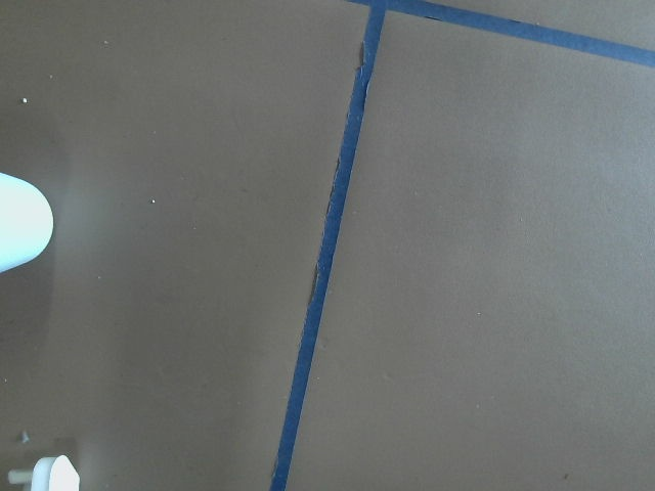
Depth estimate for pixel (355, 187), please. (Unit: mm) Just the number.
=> 313
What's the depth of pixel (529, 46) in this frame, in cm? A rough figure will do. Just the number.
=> 31
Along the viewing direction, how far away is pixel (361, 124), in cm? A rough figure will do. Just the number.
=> 31
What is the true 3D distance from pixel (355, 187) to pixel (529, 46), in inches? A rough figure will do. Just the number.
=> 6
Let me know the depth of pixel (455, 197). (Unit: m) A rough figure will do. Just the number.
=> 0.31
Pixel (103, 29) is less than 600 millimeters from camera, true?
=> yep
